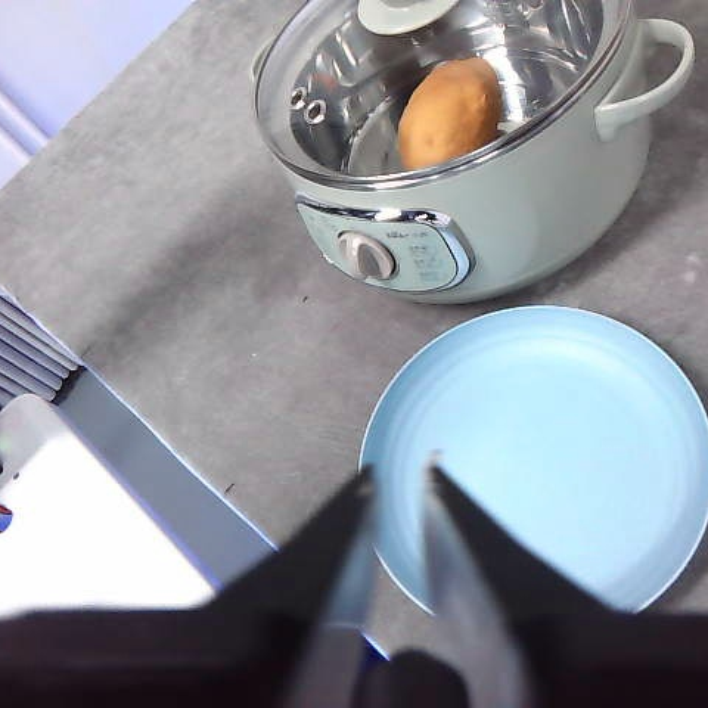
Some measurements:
What's the 3D distance the plate at <561, 419> to the knob at <368, 258>?
A) 10 centimetres
B) 15 centimetres
C) 39 centimetres
D) 24 centimetres
B
Not the length, the width: how wide is the knob at <368, 258>?
A) 2 centimetres
B) 3 centimetres
C) 5 centimetres
D) 1 centimetre
B
Give the depth of the knob at <368, 258> relative to the camera.
A) 41 centimetres
B) 102 centimetres
C) 64 centimetres
A
The plate is how far from the camera?
A) 40 centimetres
B) 79 centimetres
C) 155 centimetres
A
